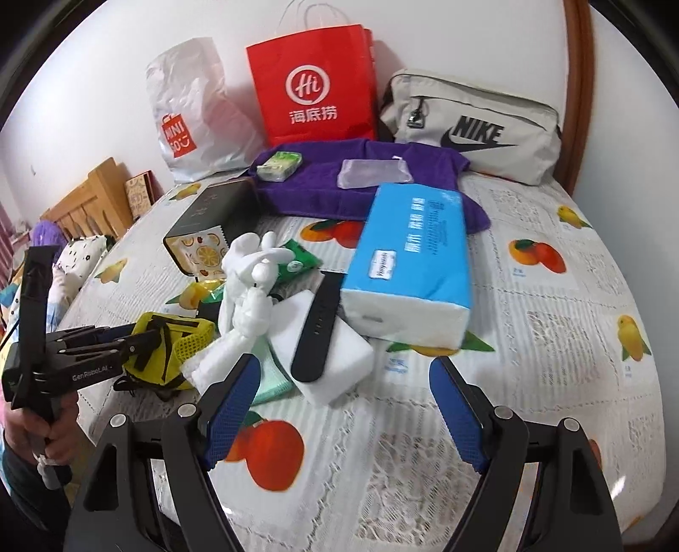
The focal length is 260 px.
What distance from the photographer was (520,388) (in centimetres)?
15.7

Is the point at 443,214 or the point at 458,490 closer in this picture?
the point at 458,490

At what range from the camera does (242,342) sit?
165 millimetres

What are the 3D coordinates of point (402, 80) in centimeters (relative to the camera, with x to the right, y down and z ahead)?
(10.4, -38.0, 35.9)

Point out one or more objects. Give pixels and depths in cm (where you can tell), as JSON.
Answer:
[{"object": "black watch strap", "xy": [318, 326], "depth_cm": 17.1}, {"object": "crumpled white cloth", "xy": [250, 272], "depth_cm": 20.0}, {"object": "white foam block", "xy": [335, 353], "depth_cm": 15.8}, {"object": "purple towel", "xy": [322, 182]}, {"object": "Nike bag", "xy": [470, 126], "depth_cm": 34.6}, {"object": "blue tissue pack", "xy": [412, 263], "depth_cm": 17.4}]

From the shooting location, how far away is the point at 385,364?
18.8cm

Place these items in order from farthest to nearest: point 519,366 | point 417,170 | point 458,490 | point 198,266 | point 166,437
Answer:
point 417,170, point 198,266, point 519,366, point 458,490, point 166,437

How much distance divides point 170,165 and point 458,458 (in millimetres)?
730

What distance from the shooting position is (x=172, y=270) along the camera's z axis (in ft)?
0.968

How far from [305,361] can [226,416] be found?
79mm

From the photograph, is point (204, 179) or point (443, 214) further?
point (204, 179)

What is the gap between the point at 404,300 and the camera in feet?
0.530

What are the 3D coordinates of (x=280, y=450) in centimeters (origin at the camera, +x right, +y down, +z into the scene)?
(-4.4, 11.1, 15.1)

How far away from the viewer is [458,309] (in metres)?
0.154

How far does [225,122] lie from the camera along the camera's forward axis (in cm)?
40.8

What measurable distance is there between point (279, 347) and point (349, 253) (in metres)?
0.142

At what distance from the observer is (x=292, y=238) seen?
294 mm

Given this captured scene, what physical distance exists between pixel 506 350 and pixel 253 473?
21.3 centimetres
